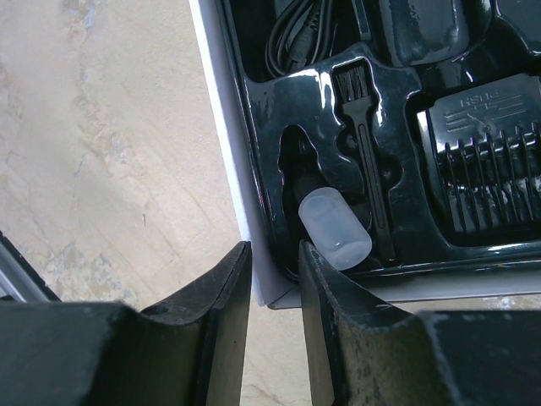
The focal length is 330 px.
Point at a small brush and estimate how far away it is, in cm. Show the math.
Position in the image: (357, 101)
Edge pixels: (351, 69), (389, 260)
Span in the image = sqrt((389 - 351)**2 + (260 - 69)**2) = 195 px
True span ~ 8.0 cm
Depth = focal length * true span / span in the image = 330 * 8.0 / 195 = 13.5 cm
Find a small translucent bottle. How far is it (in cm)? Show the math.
Position in the image: (339, 236)
Edge pixels: (308, 192), (358, 263)
Span in the image = sqrt((358 - 308)**2 + (263 - 192)**2) = 87 px
True span ~ 3.7 cm
Depth = focal length * true span / span in the image = 330 * 3.7 / 87 = 14.0 cm
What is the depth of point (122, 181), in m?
0.28
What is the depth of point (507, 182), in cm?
12.0
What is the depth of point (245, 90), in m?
0.15
